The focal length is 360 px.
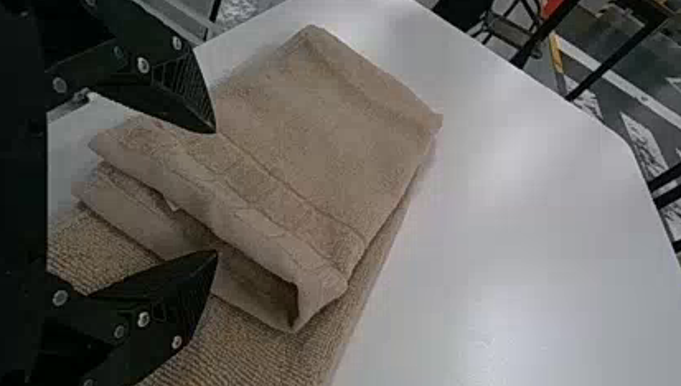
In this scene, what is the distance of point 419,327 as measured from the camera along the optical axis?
24.3 cm

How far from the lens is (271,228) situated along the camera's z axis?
0.217 meters

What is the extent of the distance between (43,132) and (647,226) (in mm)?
622

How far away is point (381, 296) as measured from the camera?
246mm

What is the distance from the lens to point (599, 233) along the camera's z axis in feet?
1.349

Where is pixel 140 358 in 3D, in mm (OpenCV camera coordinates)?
(-68, 56, 123)

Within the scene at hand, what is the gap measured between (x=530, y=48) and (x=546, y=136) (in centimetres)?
129.5

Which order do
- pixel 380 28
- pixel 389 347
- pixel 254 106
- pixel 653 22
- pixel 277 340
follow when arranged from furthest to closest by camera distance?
pixel 653 22 → pixel 380 28 → pixel 254 106 → pixel 389 347 → pixel 277 340

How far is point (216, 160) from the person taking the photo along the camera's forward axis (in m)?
0.240

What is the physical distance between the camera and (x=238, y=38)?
0.355 metres

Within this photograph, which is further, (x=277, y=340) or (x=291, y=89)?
(x=291, y=89)

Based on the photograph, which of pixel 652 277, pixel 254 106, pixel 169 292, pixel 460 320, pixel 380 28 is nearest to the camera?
pixel 169 292

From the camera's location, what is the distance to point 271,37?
38.0 cm

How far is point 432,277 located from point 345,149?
0.405 ft

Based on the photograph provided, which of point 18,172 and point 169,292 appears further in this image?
point 169,292

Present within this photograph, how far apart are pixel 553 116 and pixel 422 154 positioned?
379 millimetres

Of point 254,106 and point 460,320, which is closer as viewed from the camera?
point 460,320

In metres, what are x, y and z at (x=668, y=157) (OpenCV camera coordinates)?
(3.200, -0.347, 3.400)

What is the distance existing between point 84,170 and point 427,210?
0.829 feet

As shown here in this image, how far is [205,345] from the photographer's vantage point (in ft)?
0.586

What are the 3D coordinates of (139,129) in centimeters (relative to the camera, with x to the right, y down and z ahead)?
(-12.6, -4.0, 22.5)

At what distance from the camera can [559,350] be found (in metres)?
0.280

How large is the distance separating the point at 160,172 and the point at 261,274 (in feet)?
0.277
